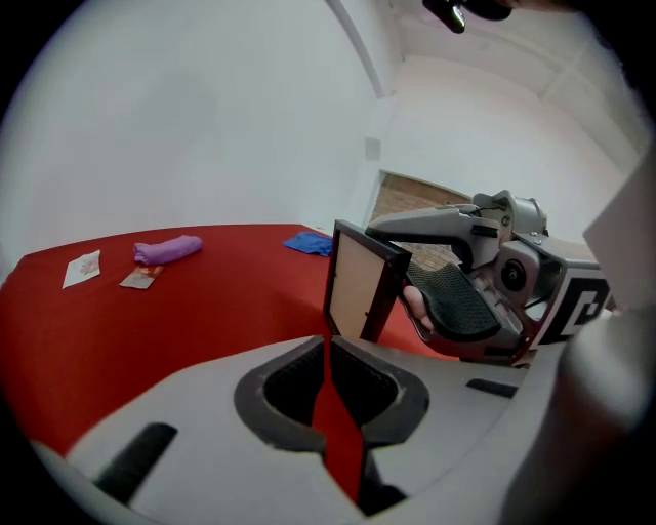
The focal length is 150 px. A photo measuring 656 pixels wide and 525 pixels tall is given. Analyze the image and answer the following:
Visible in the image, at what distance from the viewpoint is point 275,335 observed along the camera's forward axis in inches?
7.26

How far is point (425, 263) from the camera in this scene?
4.968 ft

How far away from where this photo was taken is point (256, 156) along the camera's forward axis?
52.5 centimetres

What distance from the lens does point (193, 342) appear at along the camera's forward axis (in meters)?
0.131

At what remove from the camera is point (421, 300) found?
3.84 inches

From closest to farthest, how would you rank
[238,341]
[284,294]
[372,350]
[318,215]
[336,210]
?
1. [372,350]
2. [238,341]
3. [284,294]
4. [318,215]
5. [336,210]

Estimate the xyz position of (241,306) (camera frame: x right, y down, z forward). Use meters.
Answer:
(-0.133, 0.068, 0.212)

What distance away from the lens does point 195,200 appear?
1.321ft

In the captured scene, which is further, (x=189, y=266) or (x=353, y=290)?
(x=189, y=266)

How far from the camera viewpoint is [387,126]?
1.201 meters

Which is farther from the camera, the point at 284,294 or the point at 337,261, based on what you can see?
the point at 284,294

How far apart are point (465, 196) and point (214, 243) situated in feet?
6.157

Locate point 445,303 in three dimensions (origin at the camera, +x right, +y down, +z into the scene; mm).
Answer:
(81, 29, 91)

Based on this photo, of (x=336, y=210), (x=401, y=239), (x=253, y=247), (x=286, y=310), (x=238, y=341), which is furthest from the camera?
(x=336, y=210)

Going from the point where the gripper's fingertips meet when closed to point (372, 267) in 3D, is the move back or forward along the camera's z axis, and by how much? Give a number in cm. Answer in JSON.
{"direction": "forward", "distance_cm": 2.2}

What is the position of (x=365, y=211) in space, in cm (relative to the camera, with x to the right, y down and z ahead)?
(37.4, -51.3, 152.7)

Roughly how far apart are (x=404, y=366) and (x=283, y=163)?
82.4cm

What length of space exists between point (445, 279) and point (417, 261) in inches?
66.45

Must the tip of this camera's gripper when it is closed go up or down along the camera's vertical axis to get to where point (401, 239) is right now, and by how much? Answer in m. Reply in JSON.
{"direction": "up", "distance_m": 0.071}

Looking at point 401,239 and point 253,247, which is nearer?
point 401,239

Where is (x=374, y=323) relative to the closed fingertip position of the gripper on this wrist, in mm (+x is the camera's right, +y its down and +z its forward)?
(34, 3, 23)

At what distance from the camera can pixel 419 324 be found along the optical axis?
96 mm

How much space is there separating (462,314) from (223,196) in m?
0.688

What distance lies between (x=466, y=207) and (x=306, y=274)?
0.324 m

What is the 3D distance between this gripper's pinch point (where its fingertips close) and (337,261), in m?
0.106

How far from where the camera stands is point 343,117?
833mm

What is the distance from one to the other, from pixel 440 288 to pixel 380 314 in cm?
5.4
